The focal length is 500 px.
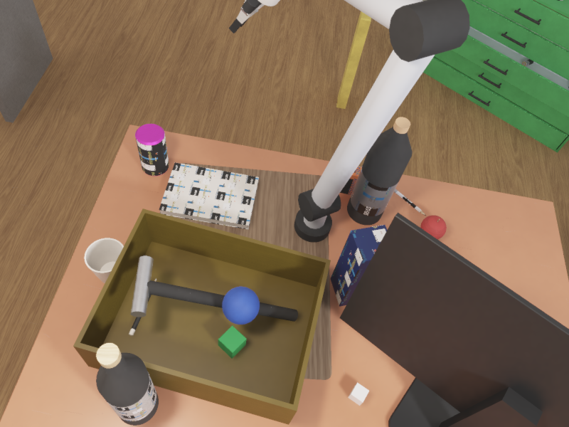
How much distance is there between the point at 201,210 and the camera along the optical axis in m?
1.16

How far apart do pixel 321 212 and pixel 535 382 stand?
521 millimetres

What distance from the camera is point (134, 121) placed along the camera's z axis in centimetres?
224.1

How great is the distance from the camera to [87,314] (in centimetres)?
100.9

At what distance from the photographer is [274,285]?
42.79 inches

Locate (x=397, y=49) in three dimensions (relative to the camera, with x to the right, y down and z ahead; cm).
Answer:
(14.4, -20.9, 63.1)

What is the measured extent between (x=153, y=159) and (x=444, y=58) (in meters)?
1.86

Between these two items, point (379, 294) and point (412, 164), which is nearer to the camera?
point (379, 294)

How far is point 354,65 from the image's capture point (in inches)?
86.84

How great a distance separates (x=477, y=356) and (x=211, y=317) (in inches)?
20.78

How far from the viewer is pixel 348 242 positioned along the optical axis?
96.5 cm

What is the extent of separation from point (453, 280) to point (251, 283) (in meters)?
0.52

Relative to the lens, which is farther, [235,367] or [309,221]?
[309,221]

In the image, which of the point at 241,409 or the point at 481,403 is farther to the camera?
the point at 241,409

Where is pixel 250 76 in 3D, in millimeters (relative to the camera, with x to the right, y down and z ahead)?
(-173, -687, 2486)

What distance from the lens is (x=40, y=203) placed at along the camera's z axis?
195.5 centimetres

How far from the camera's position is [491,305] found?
647 millimetres
